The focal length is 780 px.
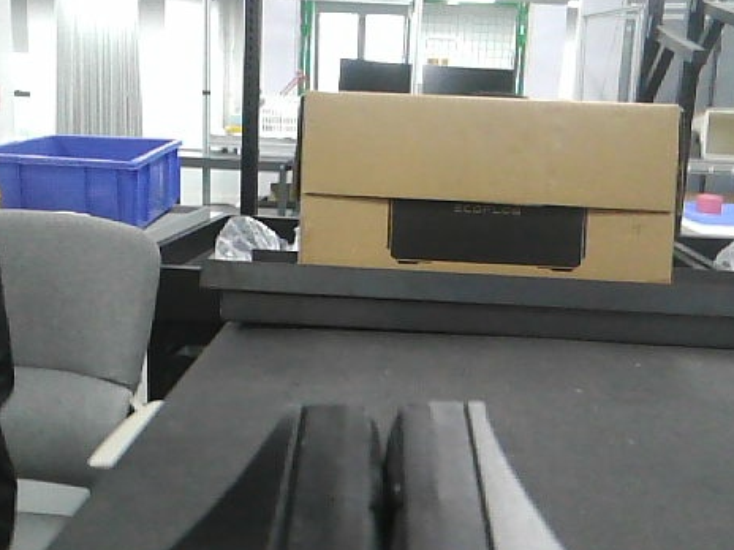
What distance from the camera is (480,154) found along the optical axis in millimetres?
953

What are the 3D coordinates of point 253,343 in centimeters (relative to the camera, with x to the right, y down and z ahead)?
(-13.6, 8.3, 94.2)

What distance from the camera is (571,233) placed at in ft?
3.183

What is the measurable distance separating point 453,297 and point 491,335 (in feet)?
0.226

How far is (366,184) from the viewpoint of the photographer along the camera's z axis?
0.964 metres

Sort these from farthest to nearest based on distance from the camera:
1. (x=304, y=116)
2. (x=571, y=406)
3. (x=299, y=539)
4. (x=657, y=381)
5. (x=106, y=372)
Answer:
1. (x=106, y=372)
2. (x=304, y=116)
3. (x=657, y=381)
4. (x=571, y=406)
5. (x=299, y=539)

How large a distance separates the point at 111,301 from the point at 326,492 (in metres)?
1.182

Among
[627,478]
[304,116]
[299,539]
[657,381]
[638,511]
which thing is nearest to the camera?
[299,539]

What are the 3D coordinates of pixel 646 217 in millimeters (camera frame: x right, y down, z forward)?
(346, -72, 965)

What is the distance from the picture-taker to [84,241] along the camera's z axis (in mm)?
1223

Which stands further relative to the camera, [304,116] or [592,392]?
[304,116]

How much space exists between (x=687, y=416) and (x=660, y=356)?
0.179 m

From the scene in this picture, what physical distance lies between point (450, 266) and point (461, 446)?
0.888m

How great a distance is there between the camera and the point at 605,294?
37.63 inches

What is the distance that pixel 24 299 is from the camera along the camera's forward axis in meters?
1.245

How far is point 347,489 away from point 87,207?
65.22 inches

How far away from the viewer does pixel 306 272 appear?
3.172 ft

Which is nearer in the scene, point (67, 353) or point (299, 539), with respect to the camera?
point (299, 539)

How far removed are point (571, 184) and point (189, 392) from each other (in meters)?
0.518

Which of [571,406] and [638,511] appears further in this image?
[571,406]

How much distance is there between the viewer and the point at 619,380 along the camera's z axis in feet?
2.760

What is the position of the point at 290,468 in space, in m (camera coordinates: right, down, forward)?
(-0.009, 0.022, 0.092)

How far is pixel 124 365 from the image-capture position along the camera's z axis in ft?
3.927
